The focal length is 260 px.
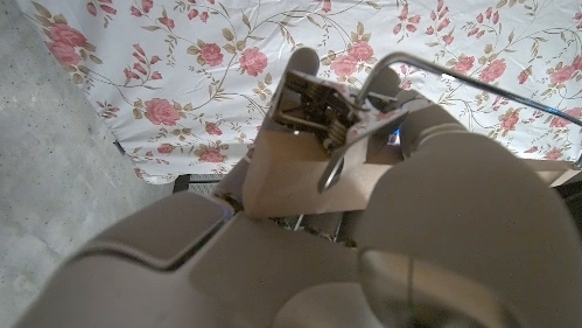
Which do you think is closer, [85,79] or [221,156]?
[85,79]

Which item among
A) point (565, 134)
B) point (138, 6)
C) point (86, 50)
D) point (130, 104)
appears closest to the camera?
point (138, 6)

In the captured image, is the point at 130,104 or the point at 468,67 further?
the point at 130,104

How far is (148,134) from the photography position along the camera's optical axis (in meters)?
0.76

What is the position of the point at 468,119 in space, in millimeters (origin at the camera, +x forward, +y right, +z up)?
(713, 530, 123)

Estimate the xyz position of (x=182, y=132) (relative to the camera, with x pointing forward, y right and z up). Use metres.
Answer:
(0.754, -0.288, 0.079)

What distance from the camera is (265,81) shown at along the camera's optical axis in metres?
0.64

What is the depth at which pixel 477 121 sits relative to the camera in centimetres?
72.0

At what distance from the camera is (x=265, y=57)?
59.8 centimetres

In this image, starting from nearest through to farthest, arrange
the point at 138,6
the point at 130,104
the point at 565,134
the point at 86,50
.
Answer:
the point at 138,6 < the point at 86,50 < the point at 130,104 < the point at 565,134

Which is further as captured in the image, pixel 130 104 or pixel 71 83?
pixel 71 83

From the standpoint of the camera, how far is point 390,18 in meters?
0.53

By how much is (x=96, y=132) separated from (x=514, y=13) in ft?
4.01

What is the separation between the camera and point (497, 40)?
55.4 centimetres

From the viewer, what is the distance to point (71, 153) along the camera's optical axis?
833 millimetres

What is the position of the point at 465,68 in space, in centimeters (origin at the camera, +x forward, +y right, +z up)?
(60.2, 44.0, 22.2)

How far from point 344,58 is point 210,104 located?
349 mm

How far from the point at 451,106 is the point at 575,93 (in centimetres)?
37.7

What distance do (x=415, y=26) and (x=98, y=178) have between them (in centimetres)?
104.5

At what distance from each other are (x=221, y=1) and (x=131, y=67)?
0.25m

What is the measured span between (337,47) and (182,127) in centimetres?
45.2

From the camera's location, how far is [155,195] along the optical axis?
1.42 meters

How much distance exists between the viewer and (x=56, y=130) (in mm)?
783
